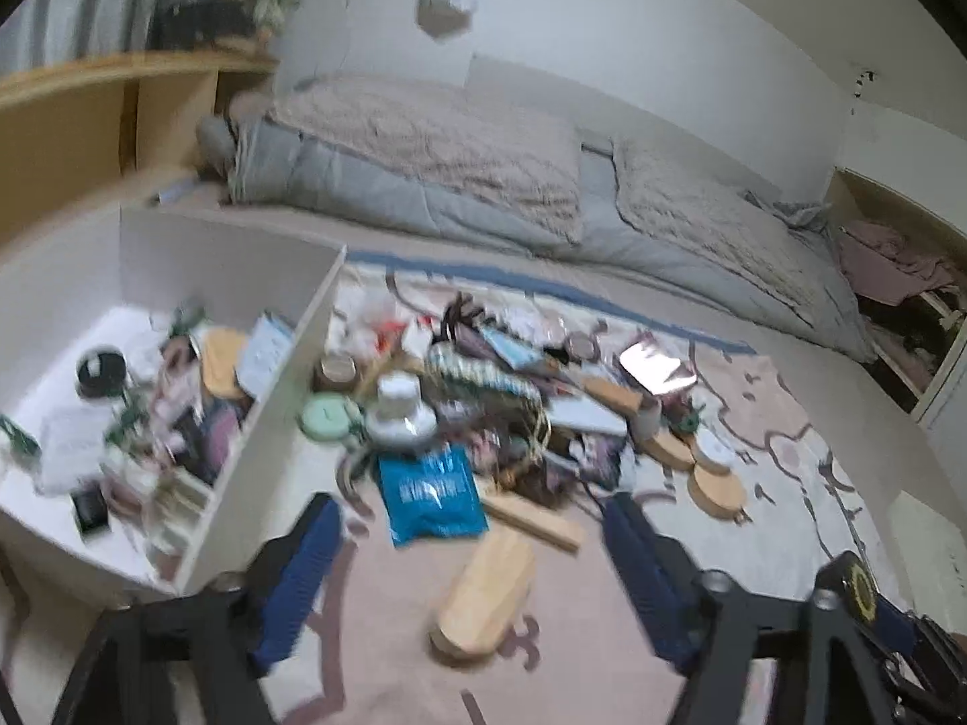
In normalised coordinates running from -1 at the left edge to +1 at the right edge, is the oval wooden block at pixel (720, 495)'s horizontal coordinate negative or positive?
positive

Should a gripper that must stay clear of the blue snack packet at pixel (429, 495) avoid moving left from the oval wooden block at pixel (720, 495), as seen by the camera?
yes

